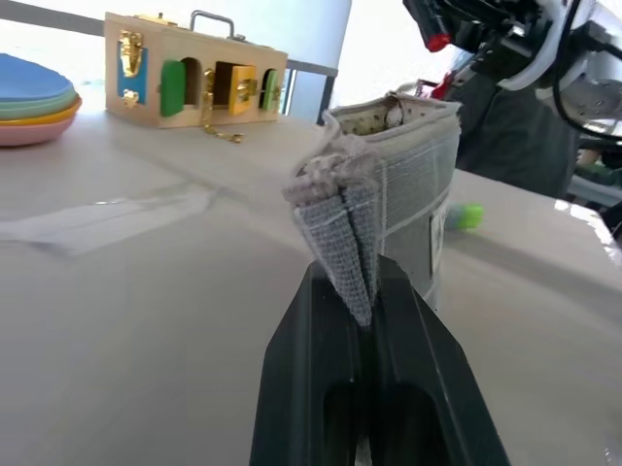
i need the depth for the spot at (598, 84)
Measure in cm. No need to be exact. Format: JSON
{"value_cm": 31}
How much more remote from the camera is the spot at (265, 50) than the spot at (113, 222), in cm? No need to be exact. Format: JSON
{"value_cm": 39}
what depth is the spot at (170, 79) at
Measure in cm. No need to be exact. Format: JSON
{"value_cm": 51}
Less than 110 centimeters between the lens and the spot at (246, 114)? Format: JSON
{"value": true}
